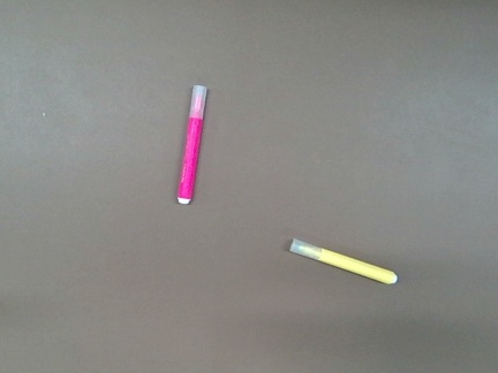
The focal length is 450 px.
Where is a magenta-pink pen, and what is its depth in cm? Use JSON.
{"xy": [186, 190], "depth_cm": 51.7}
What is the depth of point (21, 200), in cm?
53.5
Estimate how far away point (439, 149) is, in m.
0.515
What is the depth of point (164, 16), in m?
0.496
